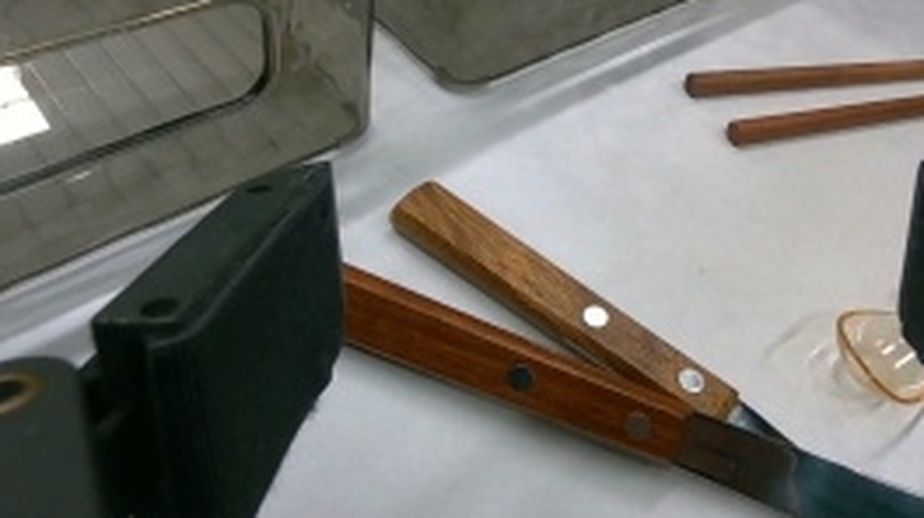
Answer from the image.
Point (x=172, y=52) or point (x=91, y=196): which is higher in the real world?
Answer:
Point (x=172, y=52)
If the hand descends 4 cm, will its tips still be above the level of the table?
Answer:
Yes
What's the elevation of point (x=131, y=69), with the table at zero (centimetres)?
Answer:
Approximately 4.9 cm
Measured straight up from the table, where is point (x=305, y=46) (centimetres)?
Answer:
Approximately 4.1 cm
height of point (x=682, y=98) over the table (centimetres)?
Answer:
Approximately 0.0 cm
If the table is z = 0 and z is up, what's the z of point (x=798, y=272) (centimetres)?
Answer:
Approximately 0.0 cm
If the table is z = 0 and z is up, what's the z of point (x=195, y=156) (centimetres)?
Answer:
Approximately 2.0 cm
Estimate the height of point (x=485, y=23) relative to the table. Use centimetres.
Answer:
Approximately 2.7 cm
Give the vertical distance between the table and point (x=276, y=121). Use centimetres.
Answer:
Approximately 2.0 cm
